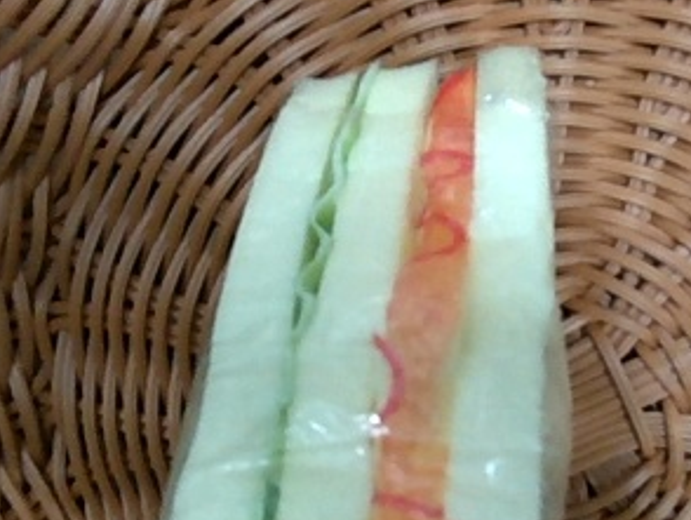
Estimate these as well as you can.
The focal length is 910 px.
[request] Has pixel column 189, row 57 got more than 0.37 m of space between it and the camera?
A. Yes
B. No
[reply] B
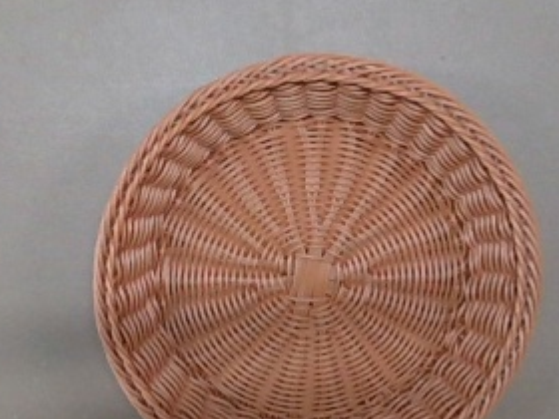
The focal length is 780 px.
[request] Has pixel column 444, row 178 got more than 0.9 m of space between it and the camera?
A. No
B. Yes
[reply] A
